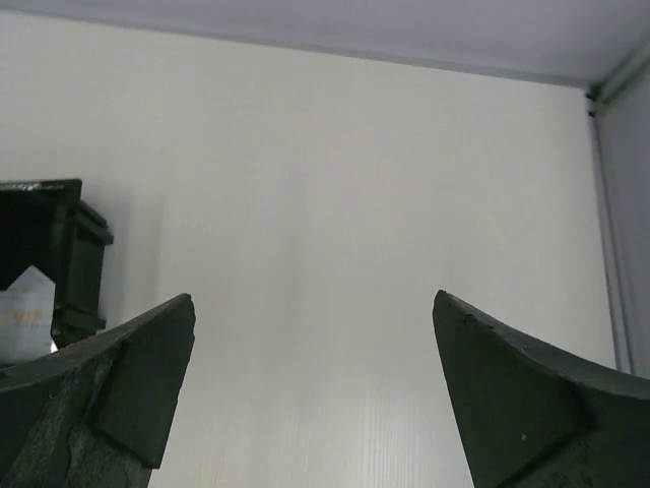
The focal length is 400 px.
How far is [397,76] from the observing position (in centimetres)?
51.9

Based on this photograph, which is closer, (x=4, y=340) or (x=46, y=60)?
(x=4, y=340)

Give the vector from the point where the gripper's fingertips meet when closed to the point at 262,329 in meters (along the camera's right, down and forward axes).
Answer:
(-0.059, 0.062, 0.248)

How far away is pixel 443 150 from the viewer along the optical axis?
48.6cm

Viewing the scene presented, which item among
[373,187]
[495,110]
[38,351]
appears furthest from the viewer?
[495,110]

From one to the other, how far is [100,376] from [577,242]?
0.51 m

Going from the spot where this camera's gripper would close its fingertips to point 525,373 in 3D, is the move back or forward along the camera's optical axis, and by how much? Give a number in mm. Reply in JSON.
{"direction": "back", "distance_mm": 65}

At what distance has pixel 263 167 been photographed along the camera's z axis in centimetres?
45.9

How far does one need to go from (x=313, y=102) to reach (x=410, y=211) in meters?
0.18

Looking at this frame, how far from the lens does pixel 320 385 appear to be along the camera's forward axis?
1.258ft

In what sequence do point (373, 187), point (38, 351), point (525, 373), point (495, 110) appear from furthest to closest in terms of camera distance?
point (495, 110) → point (373, 187) → point (38, 351) → point (525, 373)

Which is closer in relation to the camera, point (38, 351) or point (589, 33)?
point (38, 351)

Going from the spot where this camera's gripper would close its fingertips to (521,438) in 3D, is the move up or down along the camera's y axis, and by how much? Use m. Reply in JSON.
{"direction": "down", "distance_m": 0.021}

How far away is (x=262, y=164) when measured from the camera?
460mm

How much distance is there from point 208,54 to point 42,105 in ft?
0.67

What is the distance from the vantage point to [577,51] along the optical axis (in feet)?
1.63

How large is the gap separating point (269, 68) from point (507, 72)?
32.0cm

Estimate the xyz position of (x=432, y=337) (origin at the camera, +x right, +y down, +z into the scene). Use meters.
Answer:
(0.110, 0.092, 0.408)

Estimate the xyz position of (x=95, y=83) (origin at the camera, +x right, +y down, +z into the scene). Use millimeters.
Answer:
(-278, -199, 478)

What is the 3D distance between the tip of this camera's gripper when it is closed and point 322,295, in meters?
0.27

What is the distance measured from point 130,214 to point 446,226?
34.9 cm

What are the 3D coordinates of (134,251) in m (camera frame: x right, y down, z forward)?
(-0.199, 0.004, 0.414)

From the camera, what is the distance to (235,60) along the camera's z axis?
506 millimetres

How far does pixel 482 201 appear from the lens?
0.47m

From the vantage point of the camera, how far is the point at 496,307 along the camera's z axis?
16.72 inches

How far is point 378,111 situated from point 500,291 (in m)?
0.26
